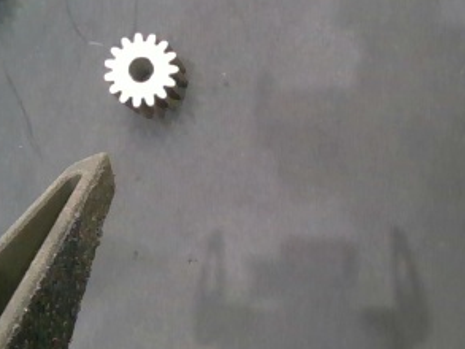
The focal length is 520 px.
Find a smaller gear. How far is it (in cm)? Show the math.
Location: (146, 75)
Edge pixels: (124, 38), (162, 108)
Size in the image = sqrt((162 - 124)^2 + (108 - 38)^2) = 80 px
Actual size ≈ 4.4 cm
Distance = focal length * actual size / size in the image = 520 * 4.4 / 80 = 28.6 cm
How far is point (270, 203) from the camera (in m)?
0.302
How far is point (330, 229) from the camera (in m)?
0.298
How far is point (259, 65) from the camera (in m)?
0.309
